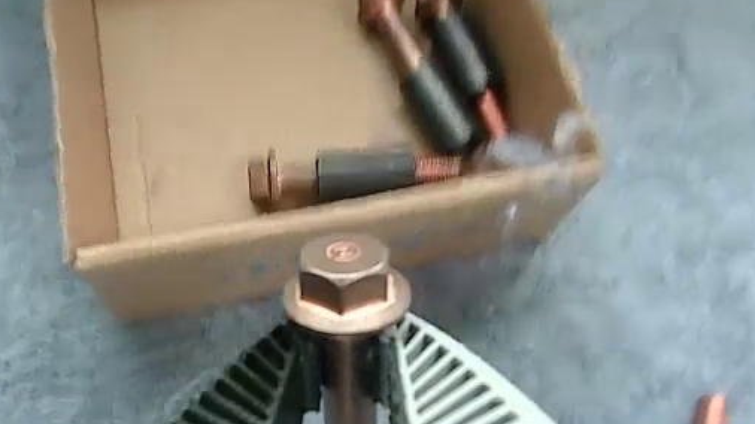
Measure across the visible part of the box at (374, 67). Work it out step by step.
True span: about 15.5 cm
Opposite edges: (54, 95), (561, 52)
Apparent span = sqrt((561 - 54)^2 + (95 - 52)^2) = 509 px
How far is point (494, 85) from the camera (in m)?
0.249
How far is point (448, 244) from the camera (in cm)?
21.9
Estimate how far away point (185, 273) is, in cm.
19.1
